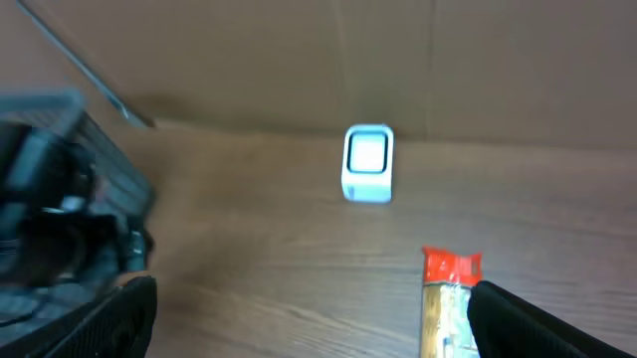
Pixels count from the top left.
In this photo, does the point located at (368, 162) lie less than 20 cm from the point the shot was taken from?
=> No.
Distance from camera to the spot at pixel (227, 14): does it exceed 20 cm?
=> Yes.
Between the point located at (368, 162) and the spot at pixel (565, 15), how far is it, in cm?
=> 33.3 cm.
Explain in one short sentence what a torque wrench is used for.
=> A torque wrench is used to tighten bolts or nuts to a set torque.
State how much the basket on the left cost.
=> Can't tell from the photo.
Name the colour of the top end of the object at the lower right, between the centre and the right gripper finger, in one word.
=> Red
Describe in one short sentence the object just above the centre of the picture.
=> It is a small, pale block with a rounded square face.
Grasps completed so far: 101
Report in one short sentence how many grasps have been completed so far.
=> 101 grasps have been completed so far.
